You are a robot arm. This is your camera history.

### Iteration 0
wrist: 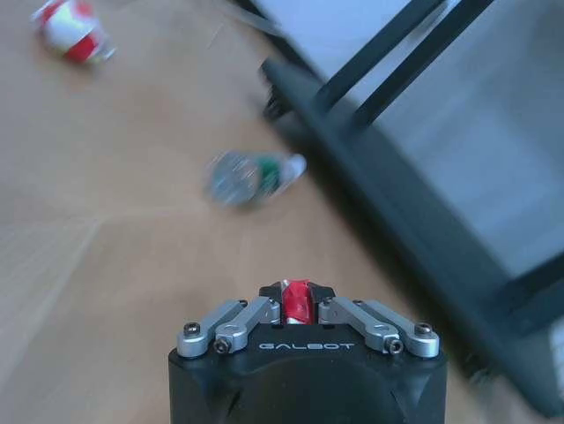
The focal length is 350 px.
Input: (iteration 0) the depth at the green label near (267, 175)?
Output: Close to 410 millimeters.

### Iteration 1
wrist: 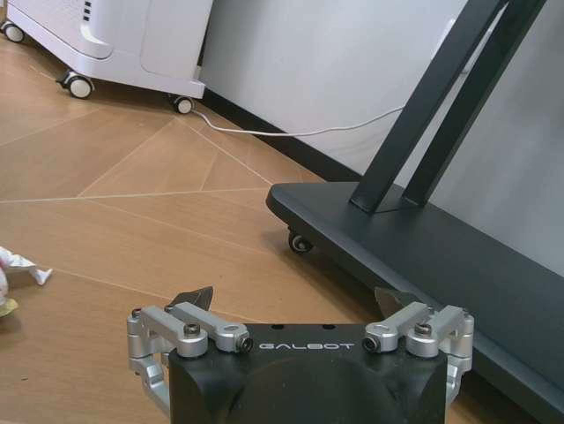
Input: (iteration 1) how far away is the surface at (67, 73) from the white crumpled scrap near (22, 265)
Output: I'd say 659 millimeters.
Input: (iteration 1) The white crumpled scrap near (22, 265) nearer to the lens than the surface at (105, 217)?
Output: yes
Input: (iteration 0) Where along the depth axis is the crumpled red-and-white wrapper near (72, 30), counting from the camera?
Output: The depth is 363 millimeters.
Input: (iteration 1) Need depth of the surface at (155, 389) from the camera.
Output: Approximately 155 millimeters.
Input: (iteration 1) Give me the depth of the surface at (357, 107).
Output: It's about 861 millimeters away.
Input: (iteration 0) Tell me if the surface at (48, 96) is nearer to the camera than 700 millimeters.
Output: yes
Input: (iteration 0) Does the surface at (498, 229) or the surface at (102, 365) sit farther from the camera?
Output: That would be the surface at (498, 229).
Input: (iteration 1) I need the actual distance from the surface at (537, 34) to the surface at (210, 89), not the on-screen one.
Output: I get 924 millimeters.
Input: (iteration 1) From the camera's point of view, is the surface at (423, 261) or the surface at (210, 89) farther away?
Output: I'd go with the surface at (210, 89).
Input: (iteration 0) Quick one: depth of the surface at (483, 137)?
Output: 828 millimeters or so.
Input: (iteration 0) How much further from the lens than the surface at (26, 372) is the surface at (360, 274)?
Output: Close to 318 millimeters.
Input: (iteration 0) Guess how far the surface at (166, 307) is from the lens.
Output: I'd say 272 millimeters.
